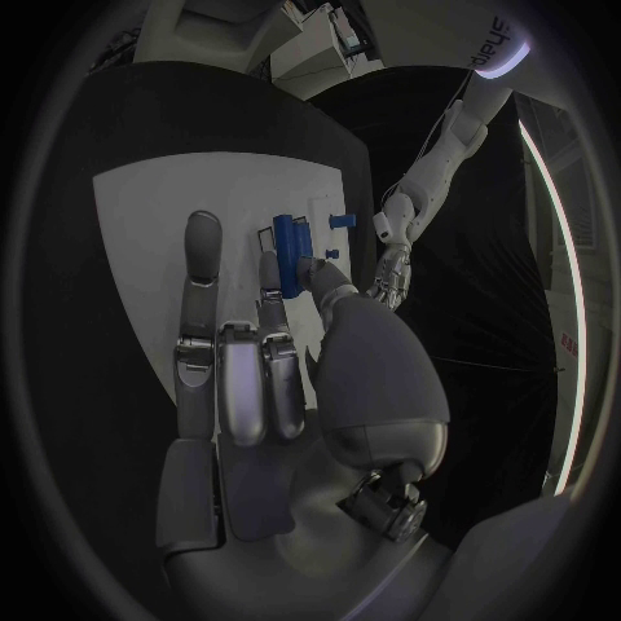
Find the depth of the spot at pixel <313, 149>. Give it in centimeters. 24 centimeters
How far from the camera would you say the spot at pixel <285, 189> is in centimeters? 19 centimeters
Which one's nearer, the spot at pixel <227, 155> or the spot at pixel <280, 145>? the spot at pixel <227, 155>
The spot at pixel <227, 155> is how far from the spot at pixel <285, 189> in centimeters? 8 centimeters
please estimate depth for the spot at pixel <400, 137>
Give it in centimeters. 86 centimeters
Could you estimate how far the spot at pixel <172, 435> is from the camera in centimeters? 10 centimeters
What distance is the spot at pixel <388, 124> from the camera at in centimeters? 87 centimeters
